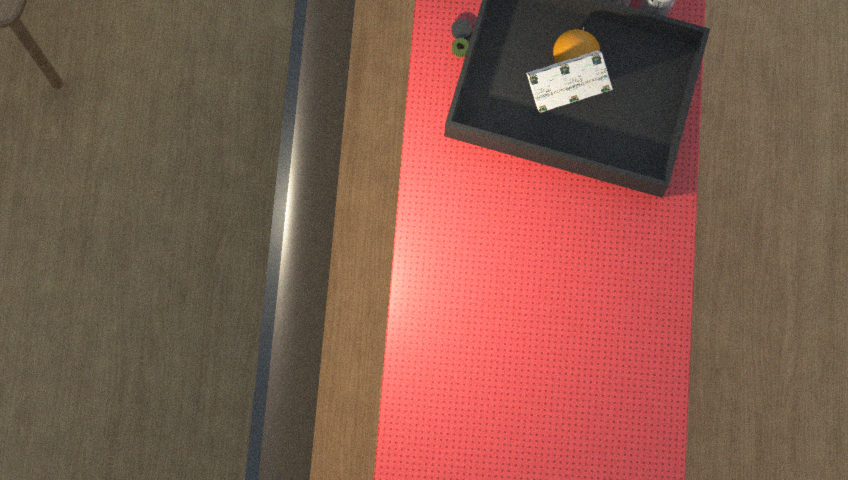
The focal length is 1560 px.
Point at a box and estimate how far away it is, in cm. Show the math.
Position in the image: (569, 81)
Edges: (532, 92), (606, 69)
Apparent size = sqrt((606 - 532)^2 + (92 - 69)^2) = 77 px
True size: about 13.3 cm
Distance from the camera = focal length * true size / apparent size = 1560 * 13.3 / 77 = 269.5 cm
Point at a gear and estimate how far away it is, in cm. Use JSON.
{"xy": [460, 43], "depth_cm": 280.7}
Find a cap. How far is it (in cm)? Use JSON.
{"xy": [461, 29], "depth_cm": 281.2}
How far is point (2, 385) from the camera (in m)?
3.509
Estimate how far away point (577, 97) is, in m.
2.676
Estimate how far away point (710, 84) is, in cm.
367.7
